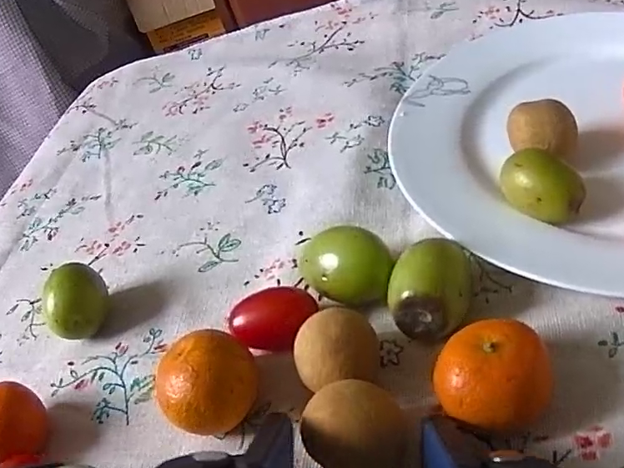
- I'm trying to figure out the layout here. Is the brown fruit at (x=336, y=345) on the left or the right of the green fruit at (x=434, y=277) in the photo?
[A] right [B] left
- [B]
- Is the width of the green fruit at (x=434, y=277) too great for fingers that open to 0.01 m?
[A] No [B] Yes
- [B]
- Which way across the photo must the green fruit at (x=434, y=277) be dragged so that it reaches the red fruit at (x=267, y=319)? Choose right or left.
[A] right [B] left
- [B]
